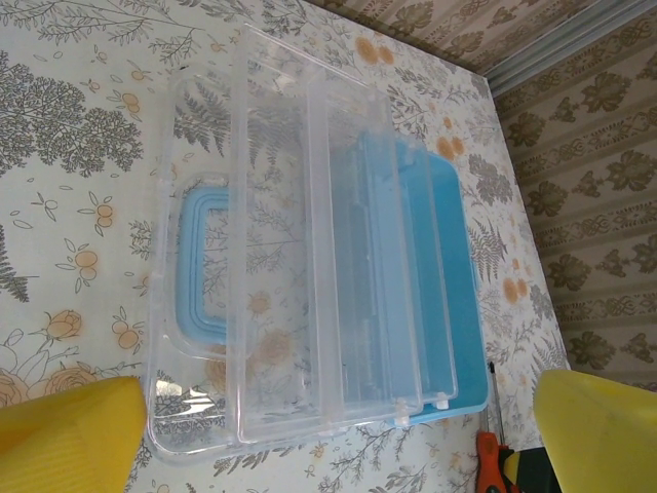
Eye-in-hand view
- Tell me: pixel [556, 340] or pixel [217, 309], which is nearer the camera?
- Pixel [217, 309].
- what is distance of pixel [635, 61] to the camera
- 629 mm.
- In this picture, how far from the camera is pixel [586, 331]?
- 701 mm.
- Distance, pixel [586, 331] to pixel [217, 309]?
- 672 mm.
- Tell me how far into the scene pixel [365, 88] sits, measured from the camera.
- 302 mm.
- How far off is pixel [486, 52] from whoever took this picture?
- 719 mm.
